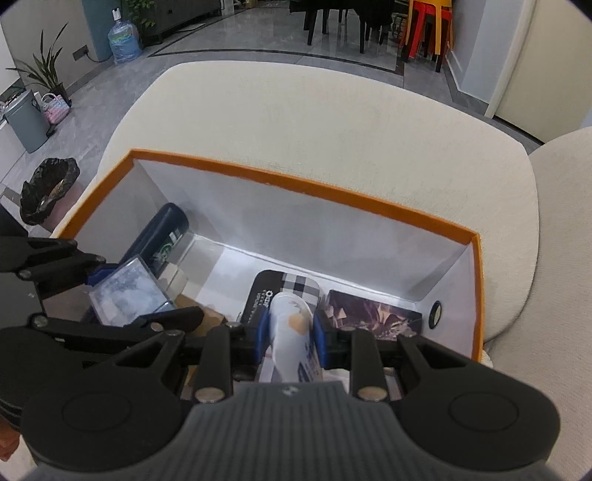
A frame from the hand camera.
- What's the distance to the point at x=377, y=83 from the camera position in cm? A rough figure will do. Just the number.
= 30
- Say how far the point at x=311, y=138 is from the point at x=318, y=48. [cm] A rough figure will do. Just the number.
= 183
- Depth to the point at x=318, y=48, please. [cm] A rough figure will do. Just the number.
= 155
